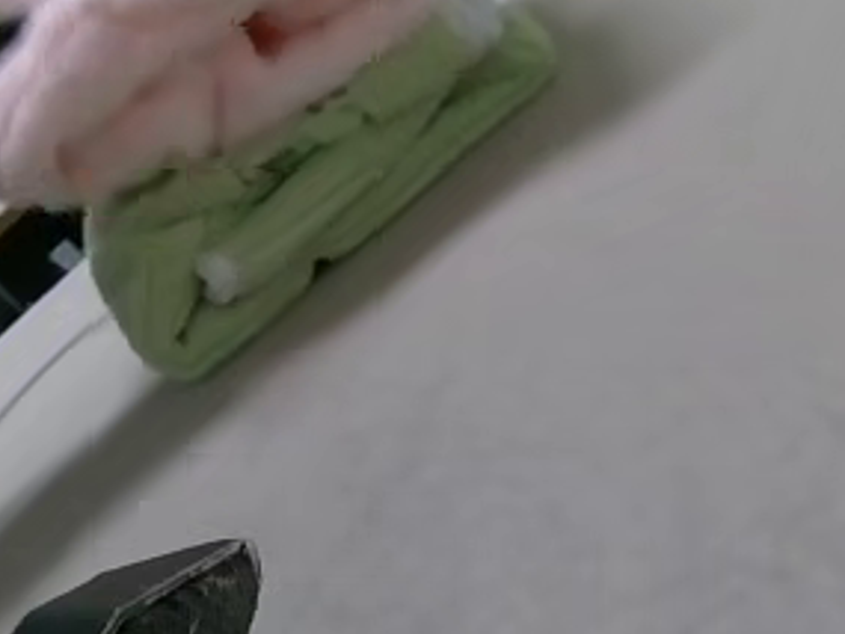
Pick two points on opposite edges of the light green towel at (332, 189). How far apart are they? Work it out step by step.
True size: about 15.4 cm
Opposite edges: (115, 312), (551, 67)
Size in the image = sqrt((551 - 115)^2 + (312 - 67)^2) = 500 px
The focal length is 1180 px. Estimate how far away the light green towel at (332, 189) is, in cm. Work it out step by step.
Depth = focal length * true size / size in the image = 1180 * 15.4 / 500 = 36.3 cm
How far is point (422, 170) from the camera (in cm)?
36.5
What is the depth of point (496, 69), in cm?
36.2
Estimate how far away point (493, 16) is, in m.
0.357
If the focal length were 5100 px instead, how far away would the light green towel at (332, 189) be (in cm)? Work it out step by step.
Depth = focal length * true size / size in the image = 5100 * 15.4 / 500 = 157.1 cm
